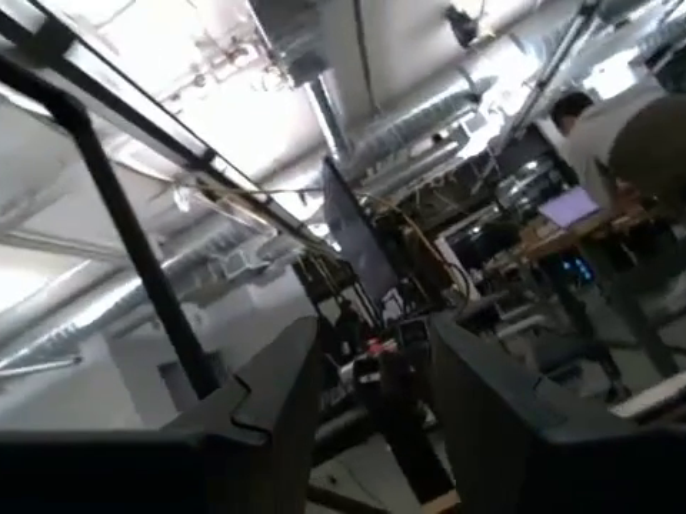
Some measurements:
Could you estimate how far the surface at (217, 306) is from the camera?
Approx. 475.7 centimeters
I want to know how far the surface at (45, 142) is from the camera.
Approx. 253.3 centimeters
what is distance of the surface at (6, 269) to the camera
Approx. 350.6 centimeters
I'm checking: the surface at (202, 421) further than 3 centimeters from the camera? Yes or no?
Yes
